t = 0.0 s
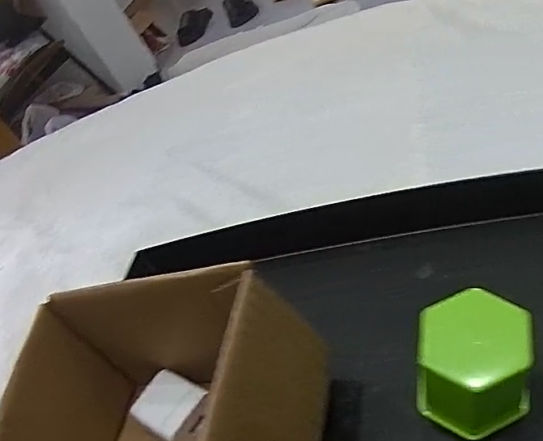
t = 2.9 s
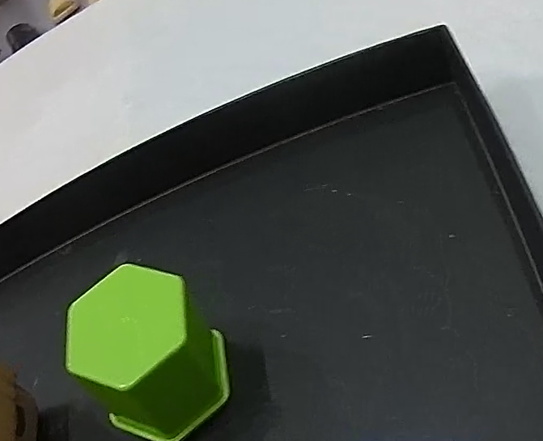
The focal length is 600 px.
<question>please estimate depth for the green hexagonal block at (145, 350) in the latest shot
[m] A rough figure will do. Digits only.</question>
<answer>0.20</answer>
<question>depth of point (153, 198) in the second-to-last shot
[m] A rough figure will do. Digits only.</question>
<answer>0.58</answer>
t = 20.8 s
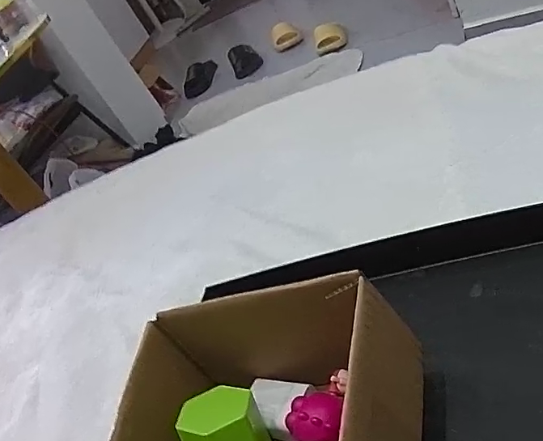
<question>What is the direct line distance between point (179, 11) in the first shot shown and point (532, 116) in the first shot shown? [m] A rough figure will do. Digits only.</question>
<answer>2.42</answer>
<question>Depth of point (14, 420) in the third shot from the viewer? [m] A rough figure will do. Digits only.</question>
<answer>0.61</answer>
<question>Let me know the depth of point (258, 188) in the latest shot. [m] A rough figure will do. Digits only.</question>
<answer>0.65</answer>
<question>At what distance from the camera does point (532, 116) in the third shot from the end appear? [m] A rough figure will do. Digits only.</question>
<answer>0.40</answer>
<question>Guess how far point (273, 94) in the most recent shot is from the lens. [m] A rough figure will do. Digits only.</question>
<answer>1.92</answer>
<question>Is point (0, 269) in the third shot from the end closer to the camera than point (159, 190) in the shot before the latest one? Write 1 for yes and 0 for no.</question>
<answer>0</answer>
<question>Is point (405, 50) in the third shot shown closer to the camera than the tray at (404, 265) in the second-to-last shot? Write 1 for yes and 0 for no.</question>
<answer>0</answer>
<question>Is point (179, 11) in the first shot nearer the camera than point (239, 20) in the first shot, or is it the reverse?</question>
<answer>point (239, 20) in the first shot</answer>
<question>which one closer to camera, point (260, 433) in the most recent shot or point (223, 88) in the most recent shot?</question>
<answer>point (260, 433) in the most recent shot</answer>
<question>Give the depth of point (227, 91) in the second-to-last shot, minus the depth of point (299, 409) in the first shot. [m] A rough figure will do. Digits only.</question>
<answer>0.10</answer>
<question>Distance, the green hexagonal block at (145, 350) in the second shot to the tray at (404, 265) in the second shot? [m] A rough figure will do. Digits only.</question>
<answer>0.10</answer>
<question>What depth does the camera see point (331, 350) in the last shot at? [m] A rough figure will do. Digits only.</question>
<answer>0.35</answer>
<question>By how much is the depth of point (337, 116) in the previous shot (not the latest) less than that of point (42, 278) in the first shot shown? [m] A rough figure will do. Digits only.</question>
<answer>0.31</answer>
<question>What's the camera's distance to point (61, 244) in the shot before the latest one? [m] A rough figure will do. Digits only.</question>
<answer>0.34</answer>
